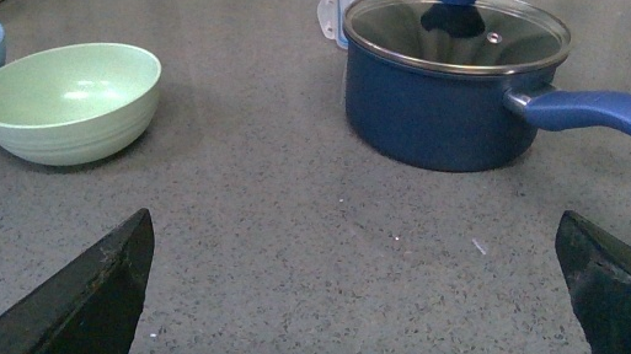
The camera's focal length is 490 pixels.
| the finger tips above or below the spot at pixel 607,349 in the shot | above |
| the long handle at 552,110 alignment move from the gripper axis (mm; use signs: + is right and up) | [141, -77] |
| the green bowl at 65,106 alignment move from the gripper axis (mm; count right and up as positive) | [-218, -138] |
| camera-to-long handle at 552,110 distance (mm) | 296 |
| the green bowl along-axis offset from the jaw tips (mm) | 294 |
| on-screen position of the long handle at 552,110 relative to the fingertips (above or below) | above |
